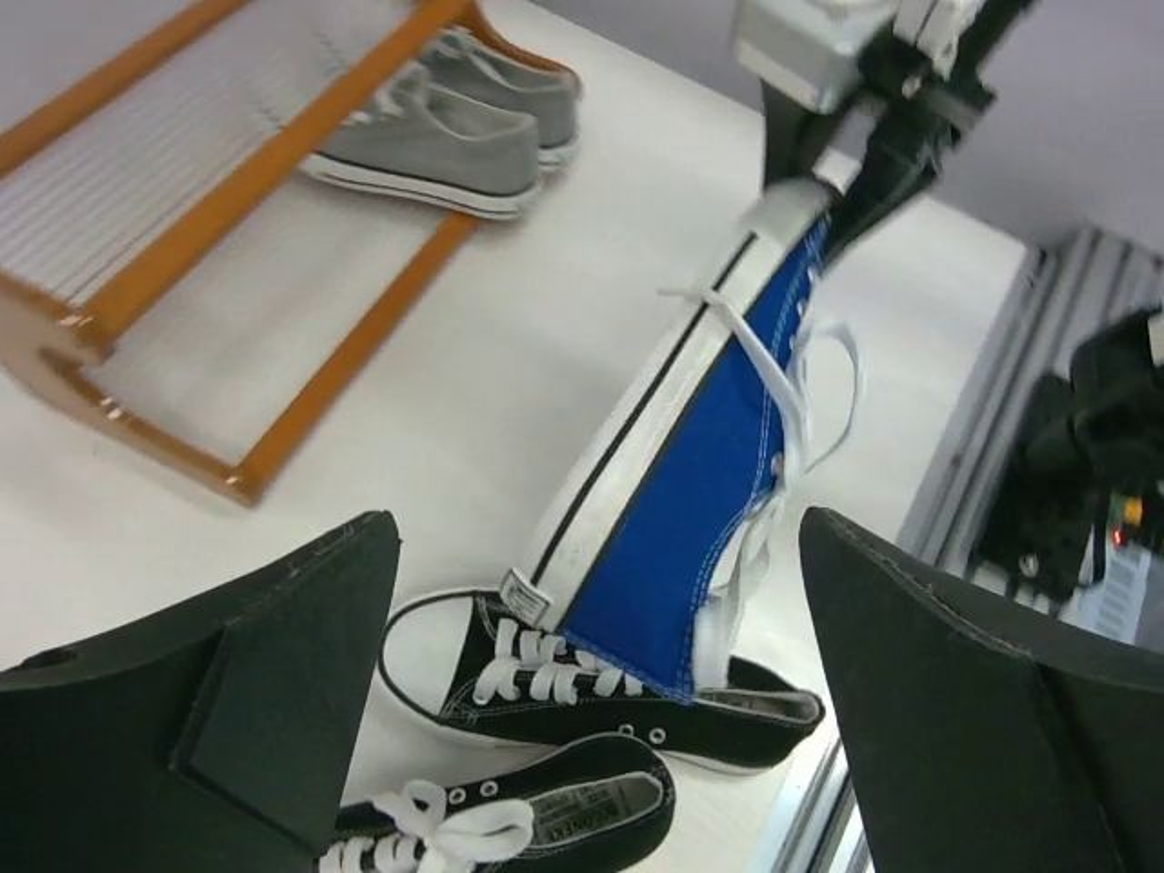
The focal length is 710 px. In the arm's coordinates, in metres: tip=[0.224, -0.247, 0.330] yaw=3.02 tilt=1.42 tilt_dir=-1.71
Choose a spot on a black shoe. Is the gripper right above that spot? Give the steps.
Black shoe: pixel (588, 808)
Going straight down, the gripper lands at: (554, 739)
Offset right in the picture ≈ 0.016 m
Offset up in the picture ≈ -0.037 m
Picture right, in the arm's axes = (cos(yaw), sin(yaw)) = (cos(3.02), sin(3.02)) = (-0.993, 0.121)
Picture up, in the arm's axes = (-sin(yaw), cos(yaw)) = (-0.121, -0.993)
Move = offset right · picture right + offset up · picture up = 0.016 · (-0.993, 0.121) + (-0.037) · (-0.121, -0.993) = (-0.011, 0.039) m
Goal = tip + move = (0.224, -0.247) + (-0.011, 0.039) = (0.213, -0.208) m
Length of the move = √((-0.011)² + 0.039²) = 0.041 m
Lined up (within 0.02 m)? 0.041 ≥ 0.02, so no
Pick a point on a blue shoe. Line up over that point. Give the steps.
Blue shoe: pixel (644, 564)
Going straight down, the gripper lands at: (554, 739)
Offset right in the picture ≈ 0.024 m
Offset up in the picture ≈ 0.031 m
Picture right, in the arm's axes = (cos(yaw), sin(yaw)) = (cos(3.02), sin(3.02)) = (-0.993, 0.121)
Picture up, in the arm's axes = (-sin(yaw), cos(yaw)) = (-0.121, -0.993)
Move = offset right · picture right + offset up · picture up = 0.024 · (-0.993, 0.121) + 0.031 · (-0.121, -0.993) = (-0.028, -0.028) m
Goal = tip + move = (0.224, -0.247) + (-0.028, -0.028) = (0.196, -0.275) m
Length of the move = √((-0.028)² + (-0.028)²) = 0.040 m
Lined up to begin with (within 0.02 m)? 0.040 ≥ 0.02, so no
